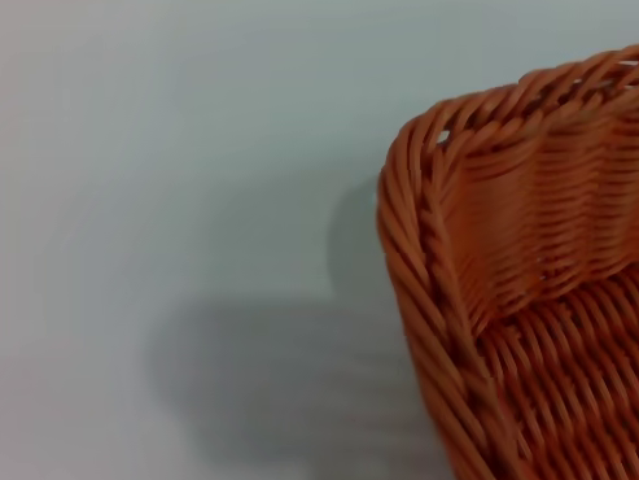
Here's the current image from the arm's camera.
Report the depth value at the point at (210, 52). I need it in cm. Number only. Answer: 32.0
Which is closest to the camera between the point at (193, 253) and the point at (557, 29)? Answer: point at (193, 253)
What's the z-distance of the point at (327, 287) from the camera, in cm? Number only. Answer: 27.9
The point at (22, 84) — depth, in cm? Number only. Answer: 30.6
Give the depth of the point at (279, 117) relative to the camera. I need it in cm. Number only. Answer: 30.9
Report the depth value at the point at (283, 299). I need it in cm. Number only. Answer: 27.5
